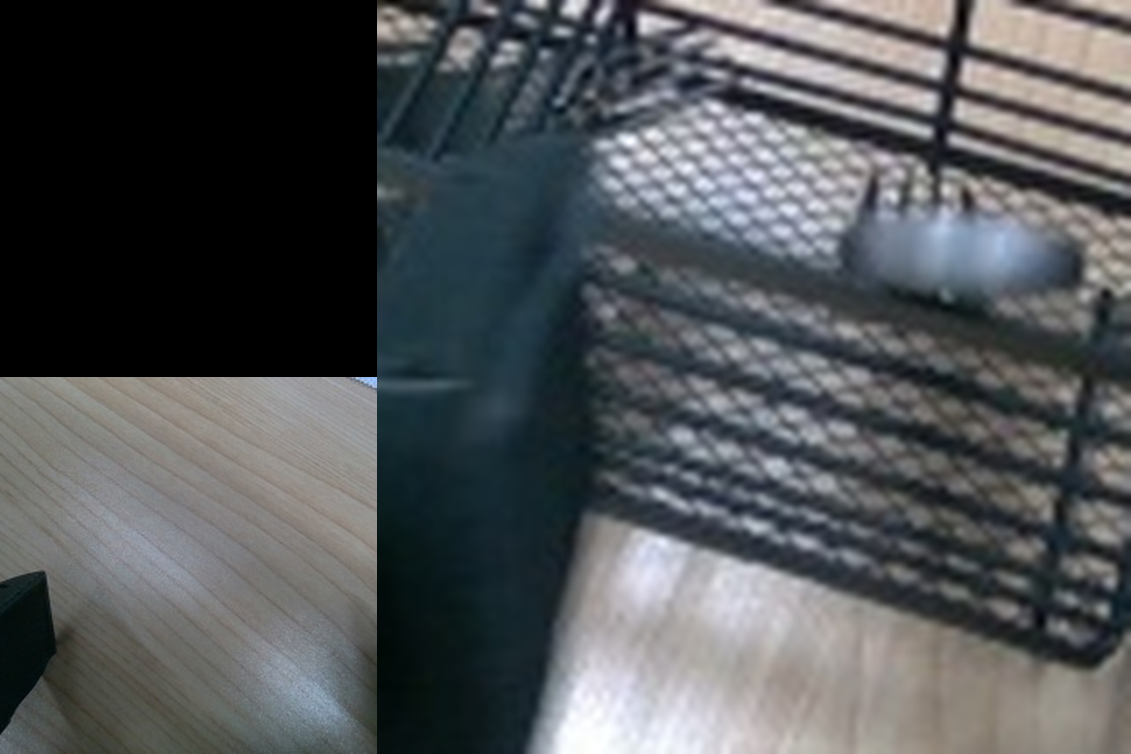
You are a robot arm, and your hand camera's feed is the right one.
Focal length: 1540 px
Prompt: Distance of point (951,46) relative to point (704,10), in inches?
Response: 2.4in.

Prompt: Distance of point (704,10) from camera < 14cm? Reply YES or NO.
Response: NO.

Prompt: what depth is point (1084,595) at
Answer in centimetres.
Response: 24.7cm.

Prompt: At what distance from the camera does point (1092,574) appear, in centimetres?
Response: 25.4cm.

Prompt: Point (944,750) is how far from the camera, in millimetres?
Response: 253mm.

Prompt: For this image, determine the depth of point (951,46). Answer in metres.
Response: 0.264m.

